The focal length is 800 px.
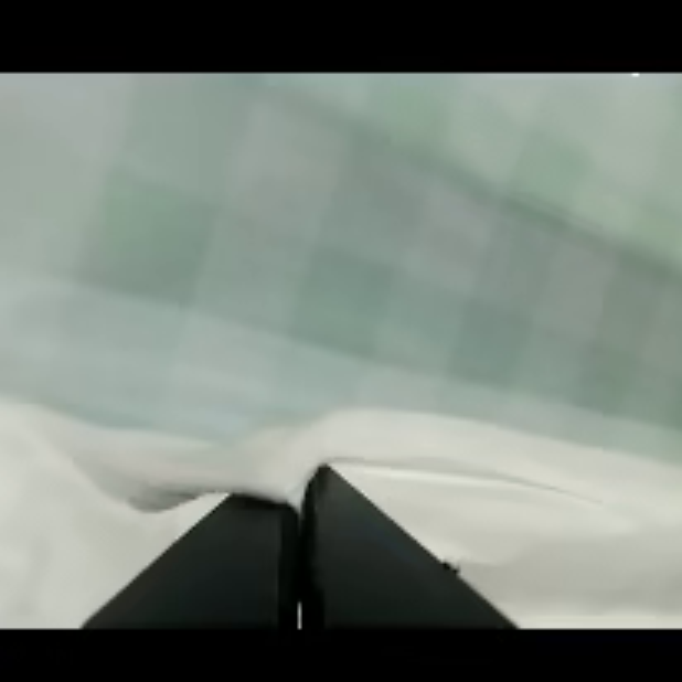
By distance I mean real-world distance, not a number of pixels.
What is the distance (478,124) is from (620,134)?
73mm

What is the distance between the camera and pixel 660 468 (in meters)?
0.417

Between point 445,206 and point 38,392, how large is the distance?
16.8 cm

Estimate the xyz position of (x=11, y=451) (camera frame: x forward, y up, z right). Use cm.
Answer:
(24.8, -3.5, -10.5)

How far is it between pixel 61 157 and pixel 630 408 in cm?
28.8

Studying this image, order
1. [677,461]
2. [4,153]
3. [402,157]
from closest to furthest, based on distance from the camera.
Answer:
[4,153] → [402,157] → [677,461]

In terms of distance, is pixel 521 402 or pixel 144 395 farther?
pixel 521 402

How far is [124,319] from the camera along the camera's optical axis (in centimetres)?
26.0

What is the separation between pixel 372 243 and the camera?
30.4 centimetres

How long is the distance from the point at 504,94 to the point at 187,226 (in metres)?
0.141

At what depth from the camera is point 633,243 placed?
36.8 cm

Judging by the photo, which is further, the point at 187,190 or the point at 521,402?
the point at 521,402

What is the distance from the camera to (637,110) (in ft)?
1.142

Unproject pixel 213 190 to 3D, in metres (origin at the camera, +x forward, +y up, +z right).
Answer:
(0.268, 0.051, -0.043)

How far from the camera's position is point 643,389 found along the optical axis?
39.6 centimetres

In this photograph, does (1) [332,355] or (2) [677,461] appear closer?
(1) [332,355]

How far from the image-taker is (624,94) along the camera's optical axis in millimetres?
342

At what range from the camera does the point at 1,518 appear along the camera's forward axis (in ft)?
0.818

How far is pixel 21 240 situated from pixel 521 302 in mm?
203

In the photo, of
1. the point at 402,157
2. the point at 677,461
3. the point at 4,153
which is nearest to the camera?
the point at 4,153

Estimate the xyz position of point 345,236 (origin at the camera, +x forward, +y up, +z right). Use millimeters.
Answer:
(297, 39, 2)

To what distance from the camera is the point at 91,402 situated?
260mm

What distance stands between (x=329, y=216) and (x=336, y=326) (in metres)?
0.041
